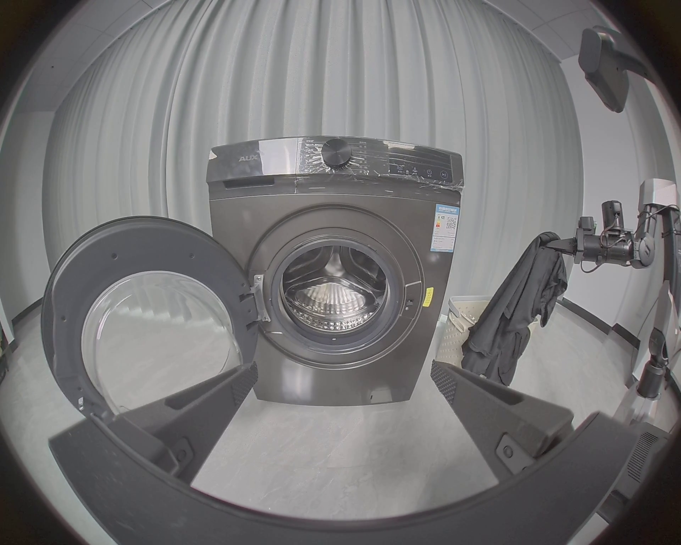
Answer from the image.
[request] how far away is pixel <326, 342> from the camera in this shot
Report lengths in centimetres. A rough figure will do. Answer in JSON.
[reply] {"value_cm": 52}
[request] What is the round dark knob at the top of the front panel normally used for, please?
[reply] Selecting a wash programme
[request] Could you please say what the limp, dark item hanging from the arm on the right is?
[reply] It is a dark piece of clothing or fabric.
[request] The perforated steel drum @ <329, 302> from pixel <383, 416>, distance in centimetres? A rough figure will do. Answer in JSON.
[reply] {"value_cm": 50}
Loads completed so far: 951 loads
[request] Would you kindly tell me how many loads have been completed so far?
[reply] So far, 951 loads have been completed.
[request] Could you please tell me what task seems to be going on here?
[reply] Loading laundry into a washing machine
